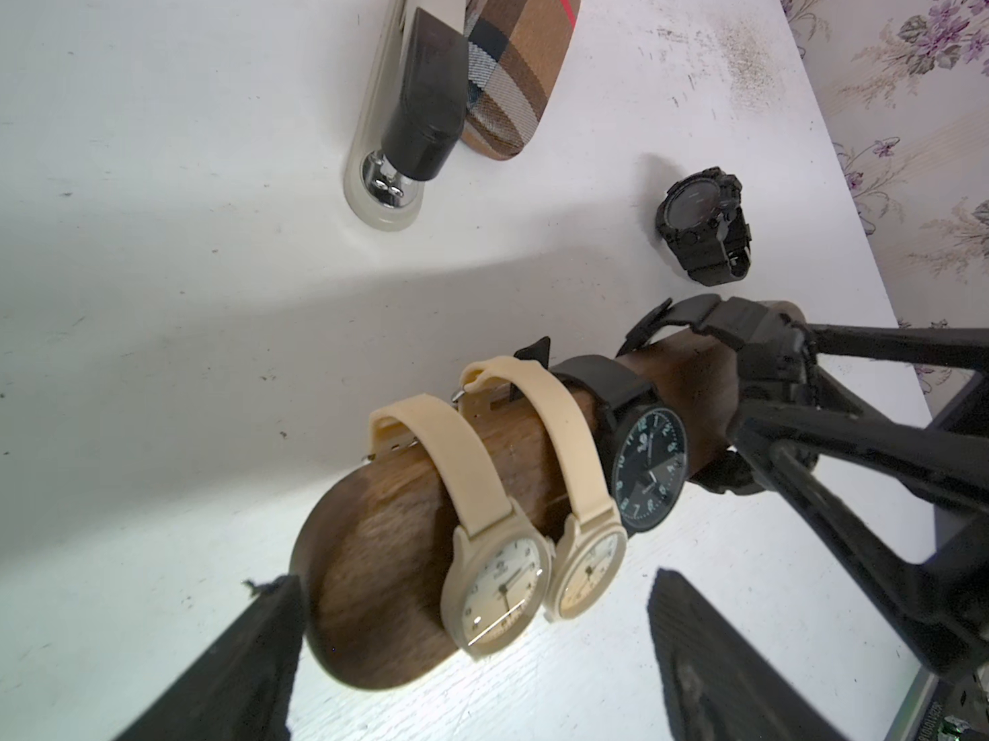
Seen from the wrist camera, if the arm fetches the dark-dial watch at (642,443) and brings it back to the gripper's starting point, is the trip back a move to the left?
yes
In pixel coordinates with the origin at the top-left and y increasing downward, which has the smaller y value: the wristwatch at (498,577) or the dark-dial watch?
the dark-dial watch
